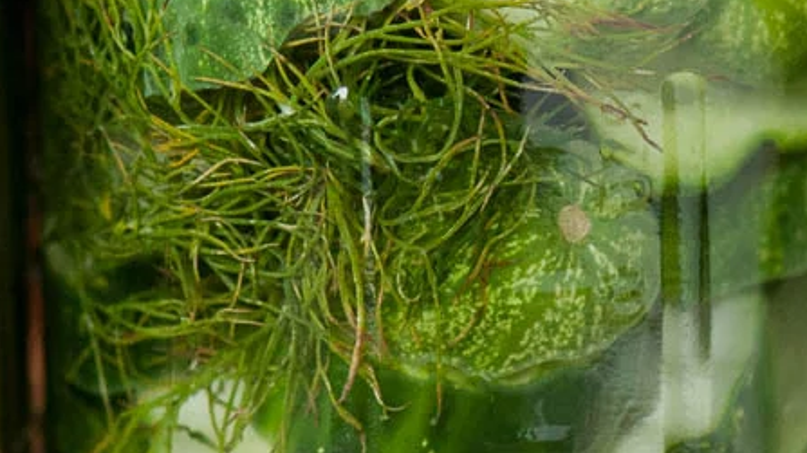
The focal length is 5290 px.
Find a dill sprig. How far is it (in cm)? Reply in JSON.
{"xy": [284, 188], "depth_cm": 48.4}
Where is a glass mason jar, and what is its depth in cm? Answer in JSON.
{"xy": [463, 154], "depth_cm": 48.2}
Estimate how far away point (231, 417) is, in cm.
49.3
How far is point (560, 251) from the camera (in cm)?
48.7
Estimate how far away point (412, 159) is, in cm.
48.1
